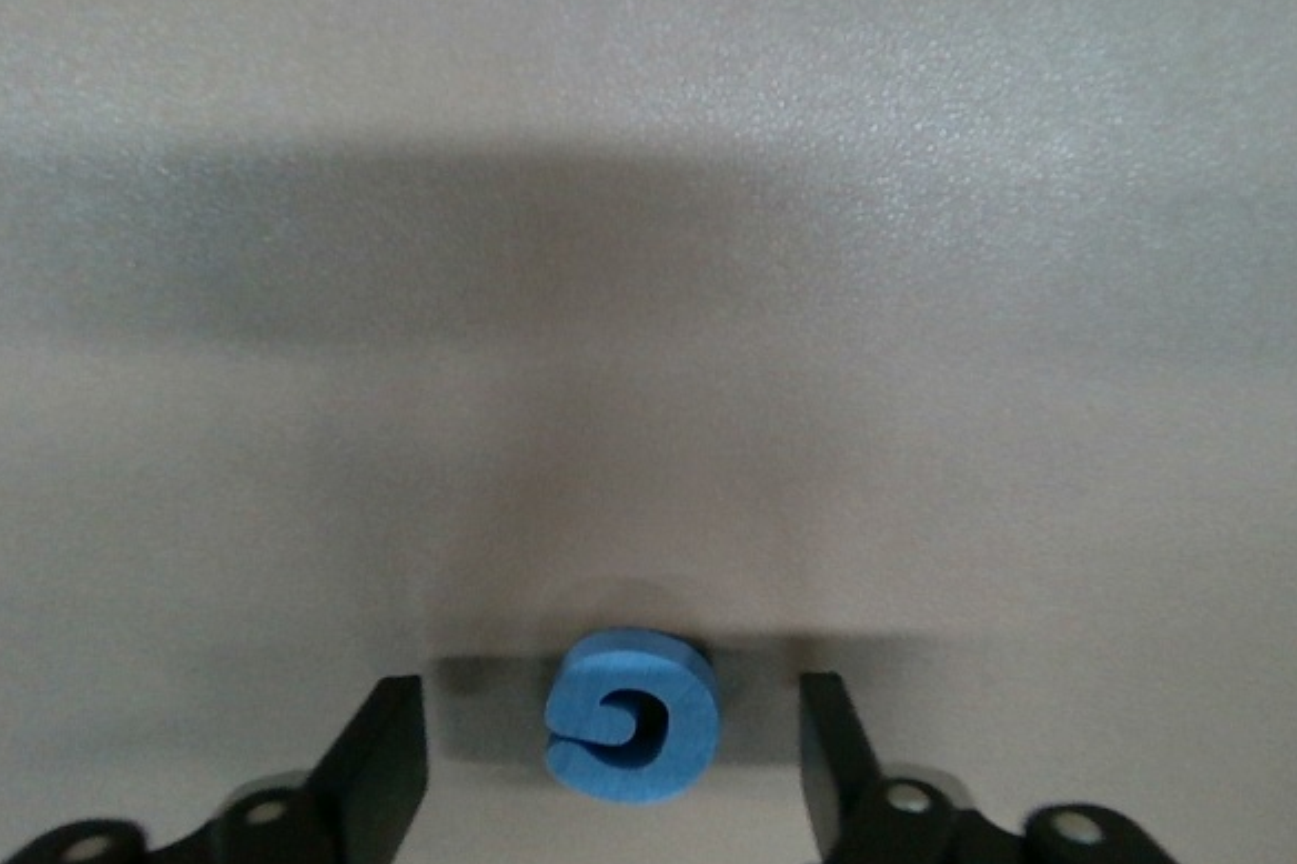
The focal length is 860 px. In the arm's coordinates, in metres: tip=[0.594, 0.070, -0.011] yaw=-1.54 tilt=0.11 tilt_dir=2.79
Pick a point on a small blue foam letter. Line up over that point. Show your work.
Small blue foam letter: at (631, 714)
Spot straight below the gripper: (610, 707)
Offset right in the image ≈ 0.005 m
Offset up in the image ≈ 0.010 m
Image right, in the arm's axes = (cos(yaw), sin(yaw)) = (cos(-1.54), sin(-1.54)) = (0.031, -1.000)
Image up, in the arm's axes = (-sin(yaw), cos(yaw)) = (1.000, 0.031)
Move = offset right × image right + offset up × image up = 0.005 × (0.031, -1.000) + 0.010 × (1.000, 0.031) = (0.010, -0.005) m
Target = tip + move = (0.594, 0.070) + (0.010, -0.005) = (0.604, 0.065) m
Length of the move = √(0.010² + (-0.005)²) = 0.011 m
Lined up to begin with (within 0.02 m)? 0.011 < 0.02, so yes
